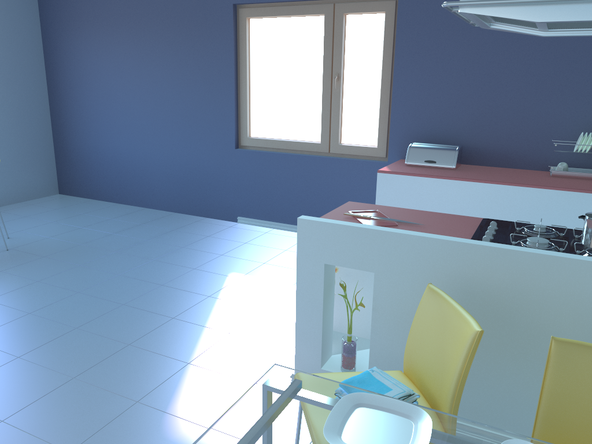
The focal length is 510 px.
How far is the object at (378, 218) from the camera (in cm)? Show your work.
Opposite edges: (347, 211), (419, 224)
Real size ≈ 32.7 cm
Size in pixels = √((419 - 347)² + (224 - 211)²) = 73 px
Distance from the camera = focal length · real size / size in pixels = 510 · 32.7 / 73 = 228.5 cm
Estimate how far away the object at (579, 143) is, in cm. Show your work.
Opposite edges: (583, 132), (574, 152)
Real size ≈ 14.0 cm
Size in pixels = √((583 - 574)² + (152 - 132)²) = 22 px
Distance from the camera = focal length · real size / size in pixels = 510 · 14.0 / 22 = 324.5 cm
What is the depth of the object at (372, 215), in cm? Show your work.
Opposite edges: (345, 213), (397, 224)
Real size ≈ 24.3 cm
Size in pixels = √((397 - 345)² + (224 - 213)²) = 53 px
Distance from the camera = focal length · real size / size in pixels = 510 · 24.3 / 53 = 233.8 cm
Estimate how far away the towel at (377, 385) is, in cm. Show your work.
Opposite edges: (335, 391), (419, 396)
Real size ≈ 26.4 cm
Size in pixels = √((419 - 335)² + (396 - 391)²) = 84 px
Distance from the camera = focal length · real size / size in pixels = 510 · 26.4 / 84 = 160.3 cm
